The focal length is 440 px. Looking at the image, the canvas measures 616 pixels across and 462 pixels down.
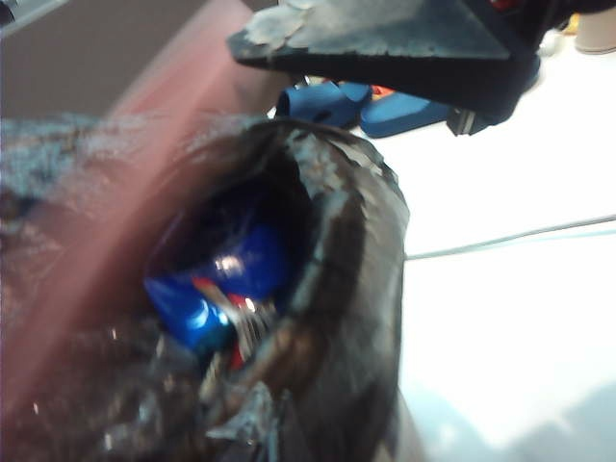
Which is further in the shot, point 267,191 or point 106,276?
point 267,191

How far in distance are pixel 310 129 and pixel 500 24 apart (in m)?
0.128

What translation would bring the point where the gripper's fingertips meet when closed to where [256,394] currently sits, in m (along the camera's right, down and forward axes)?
(-0.008, 0.010, 0.034)

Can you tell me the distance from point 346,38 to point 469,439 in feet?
1.083

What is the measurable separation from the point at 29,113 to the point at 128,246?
1.648ft

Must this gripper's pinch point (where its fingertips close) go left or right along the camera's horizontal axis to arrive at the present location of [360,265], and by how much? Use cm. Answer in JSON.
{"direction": "right", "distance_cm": 2.6}

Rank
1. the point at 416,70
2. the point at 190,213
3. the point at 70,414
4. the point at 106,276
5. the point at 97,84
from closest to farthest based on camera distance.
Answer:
the point at 416,70 < the point at 70,414 < the point at 106,276 < the point at 190,213 < the point at 97,84

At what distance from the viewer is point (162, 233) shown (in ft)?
0.637

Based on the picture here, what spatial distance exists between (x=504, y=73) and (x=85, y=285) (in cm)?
16.5

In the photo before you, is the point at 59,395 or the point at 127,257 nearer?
the point at 59,395

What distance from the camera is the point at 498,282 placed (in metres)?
0.434

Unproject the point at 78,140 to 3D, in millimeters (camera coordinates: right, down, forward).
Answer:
(-117, -46, 217)

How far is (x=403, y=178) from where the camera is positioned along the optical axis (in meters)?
0.616

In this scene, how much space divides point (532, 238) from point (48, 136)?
0.432 meters

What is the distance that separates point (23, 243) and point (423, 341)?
0.341 metres

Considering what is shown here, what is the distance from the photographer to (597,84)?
60.0 centimetres

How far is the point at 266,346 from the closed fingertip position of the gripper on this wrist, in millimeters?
45

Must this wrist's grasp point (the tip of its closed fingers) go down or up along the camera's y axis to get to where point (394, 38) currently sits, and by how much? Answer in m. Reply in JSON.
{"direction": "up", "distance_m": 0.089}

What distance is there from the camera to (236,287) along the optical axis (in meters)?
0.198

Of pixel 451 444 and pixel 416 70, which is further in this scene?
pixel 451 444

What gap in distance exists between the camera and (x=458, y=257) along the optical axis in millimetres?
475

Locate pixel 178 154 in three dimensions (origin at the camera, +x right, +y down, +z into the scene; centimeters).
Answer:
(-6.5, -3.7, 20.8)

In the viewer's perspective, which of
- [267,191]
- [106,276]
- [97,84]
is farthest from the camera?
[97,84]

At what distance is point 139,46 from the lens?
0.662 meters

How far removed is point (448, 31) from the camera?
118mm

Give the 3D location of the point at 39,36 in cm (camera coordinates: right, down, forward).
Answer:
(-35.3, -25.1, 55.9)

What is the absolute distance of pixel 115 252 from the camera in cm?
18.3
